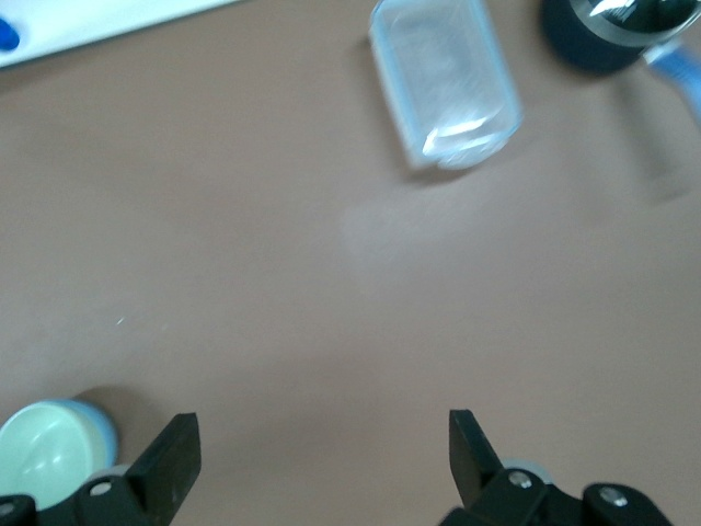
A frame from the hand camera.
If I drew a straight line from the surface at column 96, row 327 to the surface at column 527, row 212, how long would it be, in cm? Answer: 58.4 centimetres.
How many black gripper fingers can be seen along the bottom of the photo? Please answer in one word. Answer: Two
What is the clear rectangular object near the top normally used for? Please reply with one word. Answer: Storage
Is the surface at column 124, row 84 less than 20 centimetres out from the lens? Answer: No.
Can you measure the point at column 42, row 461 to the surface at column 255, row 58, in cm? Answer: 56.8 centimetres.
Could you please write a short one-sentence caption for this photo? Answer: A robot gripper hovers over a plain brownish surface with a few household items around the edges.
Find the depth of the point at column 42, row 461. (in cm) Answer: 49.8 centimetres.
